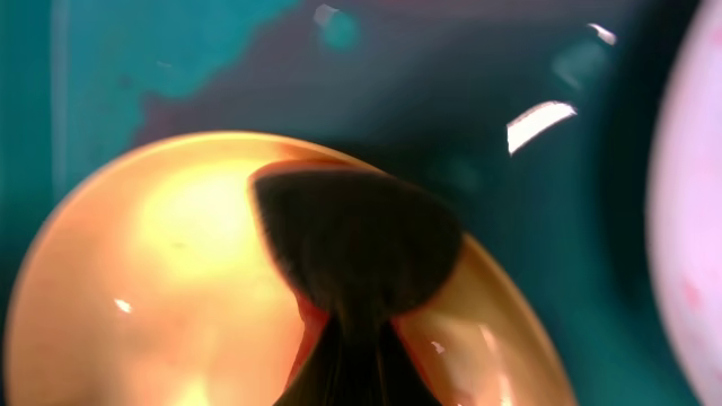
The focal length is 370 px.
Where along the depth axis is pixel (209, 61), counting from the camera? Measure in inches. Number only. 4.9
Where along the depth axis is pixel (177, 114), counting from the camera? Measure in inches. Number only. 5.1
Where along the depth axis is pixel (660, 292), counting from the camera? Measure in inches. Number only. 3.9
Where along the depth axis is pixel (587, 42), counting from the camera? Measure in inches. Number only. 3.9
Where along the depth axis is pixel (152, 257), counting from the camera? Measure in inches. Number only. 5.1
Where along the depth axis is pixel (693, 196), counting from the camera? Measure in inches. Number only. 3.7
